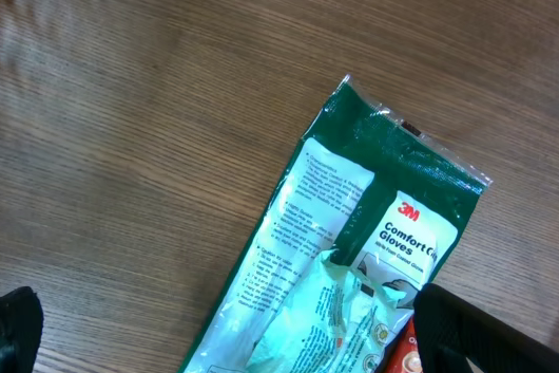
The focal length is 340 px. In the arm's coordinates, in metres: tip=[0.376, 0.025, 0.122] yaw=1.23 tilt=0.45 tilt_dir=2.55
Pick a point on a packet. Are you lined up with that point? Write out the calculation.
Packet: pixel (367, 166)
Going straight down, the gripper lands at: (209, 230)
Error right in the picture ≈ 0.104 m
Error up in the picture ≈ 0.044 m
Picture right, in the arm's axes = (cos(yaw), sin(yaw)) = (cos(1.23), sin(1.23)) = (0.334, 0.942)
Picture up, in the arm's axes = (-sin(yaw), cos(yaw)) = (-0.942, 0.334)
Move = error right × picture right + error up × picture up = 0.104 × (0.334, 0.942) + 0.044 × (-0.942, 0.334) = (-0.007, 0.113) m
Target = tip + move = (0.376, 0.025) + (-0.007, 0.113) = (0.369, 0.138) m
Length of the move = √((-0.007)² + 0.113²) = 0.113 m
Lined up (within 0.02 m)? 0.113 ≥ 0.02, so no
